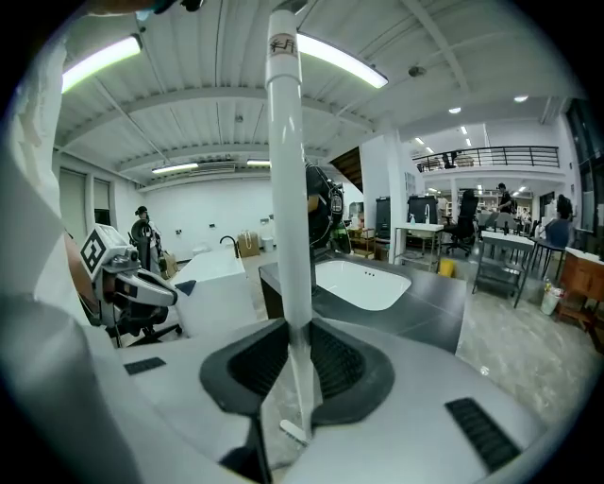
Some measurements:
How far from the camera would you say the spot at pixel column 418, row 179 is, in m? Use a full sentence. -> Measured from the camera, the spot at pixel column 418, row 179 is 3.625 metres away.
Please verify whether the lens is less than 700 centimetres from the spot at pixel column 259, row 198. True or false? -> true
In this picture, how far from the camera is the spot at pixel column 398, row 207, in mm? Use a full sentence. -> The camera is separated from the spot at pixel column 398, row 207 by 2189 millimetres.
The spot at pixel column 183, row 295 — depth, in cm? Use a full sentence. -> The estimated depth of the spot at pixel column 183, row 295 from the camera is 97.9 centimetres.
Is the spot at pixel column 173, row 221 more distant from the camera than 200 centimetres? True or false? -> true
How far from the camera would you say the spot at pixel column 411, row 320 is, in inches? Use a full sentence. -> The spot at pixel column 411, row 320 has a depth from the camera of 10.3 inches.
